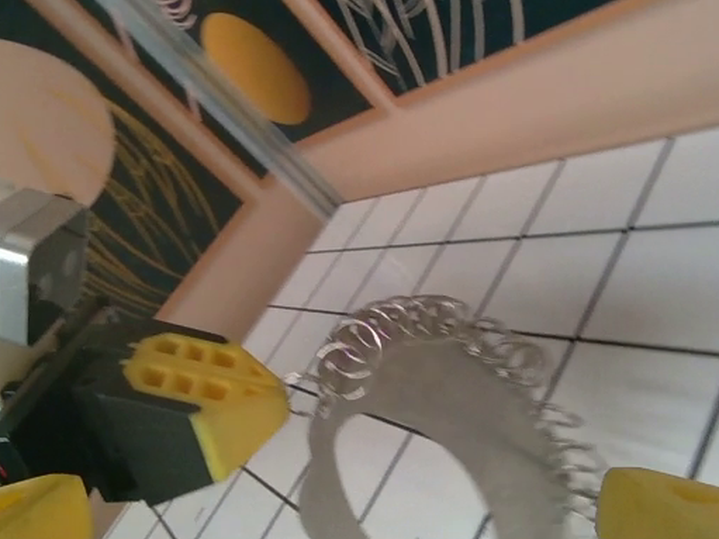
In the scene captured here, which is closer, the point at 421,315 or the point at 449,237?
the point at 421,315

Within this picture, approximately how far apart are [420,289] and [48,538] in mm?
501

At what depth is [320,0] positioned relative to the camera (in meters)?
0.59

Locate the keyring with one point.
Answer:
(443, 375)

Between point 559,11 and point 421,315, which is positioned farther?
point 559,11

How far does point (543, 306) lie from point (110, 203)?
0.59 meters

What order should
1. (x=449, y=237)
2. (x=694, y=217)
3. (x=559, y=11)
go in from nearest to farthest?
(x=694, y=217) → (x=559, y=11) → (x=449, y=237)

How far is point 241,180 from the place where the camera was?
0.85 m

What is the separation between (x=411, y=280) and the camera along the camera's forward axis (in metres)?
0.59

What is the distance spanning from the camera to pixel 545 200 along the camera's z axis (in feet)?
1.72

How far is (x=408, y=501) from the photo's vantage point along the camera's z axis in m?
0.39

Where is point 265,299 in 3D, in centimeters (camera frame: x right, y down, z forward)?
(-14.9, 4.7, 87.1)

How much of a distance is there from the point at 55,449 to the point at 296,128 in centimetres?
68.7

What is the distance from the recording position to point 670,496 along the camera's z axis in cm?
7.8

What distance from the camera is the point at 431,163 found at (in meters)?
0.70

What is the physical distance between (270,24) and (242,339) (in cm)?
41.5

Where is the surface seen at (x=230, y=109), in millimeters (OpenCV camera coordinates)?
(-193, -237, 826)

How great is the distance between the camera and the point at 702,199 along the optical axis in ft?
1.31
